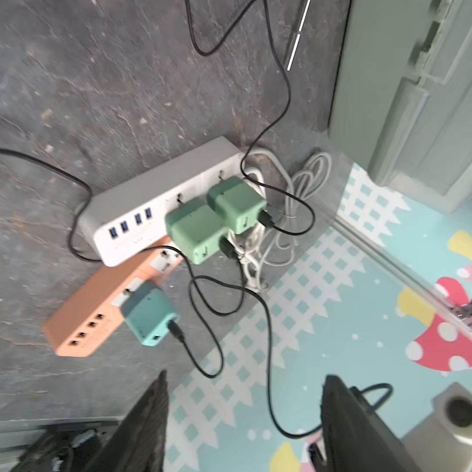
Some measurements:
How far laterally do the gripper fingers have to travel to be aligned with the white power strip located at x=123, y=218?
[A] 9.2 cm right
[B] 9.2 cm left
B
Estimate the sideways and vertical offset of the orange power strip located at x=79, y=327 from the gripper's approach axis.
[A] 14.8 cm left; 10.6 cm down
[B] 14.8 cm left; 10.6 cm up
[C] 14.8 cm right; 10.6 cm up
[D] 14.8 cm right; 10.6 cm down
A
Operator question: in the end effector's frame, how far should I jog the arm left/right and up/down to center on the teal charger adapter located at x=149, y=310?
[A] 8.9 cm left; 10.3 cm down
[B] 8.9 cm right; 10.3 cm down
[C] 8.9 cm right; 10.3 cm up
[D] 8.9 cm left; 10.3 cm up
A
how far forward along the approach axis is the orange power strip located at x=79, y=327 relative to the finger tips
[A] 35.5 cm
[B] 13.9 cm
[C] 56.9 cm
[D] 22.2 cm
B
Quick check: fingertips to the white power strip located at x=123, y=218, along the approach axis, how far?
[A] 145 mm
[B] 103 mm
A
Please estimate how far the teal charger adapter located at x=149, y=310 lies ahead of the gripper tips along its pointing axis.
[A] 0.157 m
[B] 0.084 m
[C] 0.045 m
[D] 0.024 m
A
